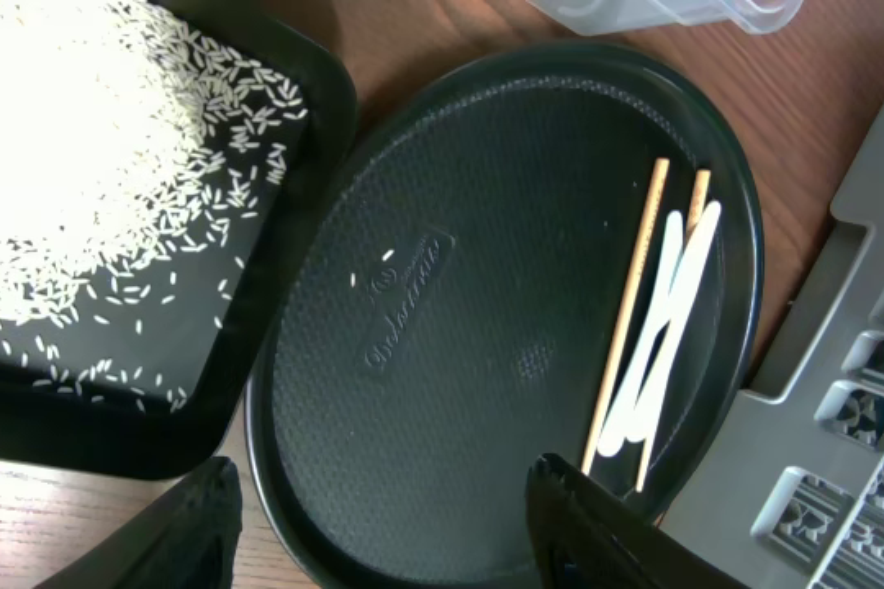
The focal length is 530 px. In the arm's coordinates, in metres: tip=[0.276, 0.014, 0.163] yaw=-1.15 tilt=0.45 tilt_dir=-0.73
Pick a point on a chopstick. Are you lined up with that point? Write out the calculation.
Chopstick: at (660, 177)
Spot straight below the gripper: (235, 275)
Gap right in the image ≈ 0.257 m
Gap up in the image ≈ 0.041 m
Image right, in the arm's axes = (cos(yaw), sin(yaw)) = (cos(-1.15), sin(-1.15)) = (0.408, -0.913)
Image up, in the arm's axes = (-sin(yaw), cos(yaw)) = (0.913, 0.408)
Move = gap right × image right + gap up × image up = 0.257 × (0.408, -0.913) + 0.041 × (0.913, 0.408) = (0.142, -0.218) m
New position = tip + move = (0.276, 0.014) + (0.142, -0.218) = (0.418, -0.204) m
Distance to move = √(0.142² + (-0.218)²) = 0.260 m
Lined up (within 0.02 m)? 0.260 ≥ 0.02, so no
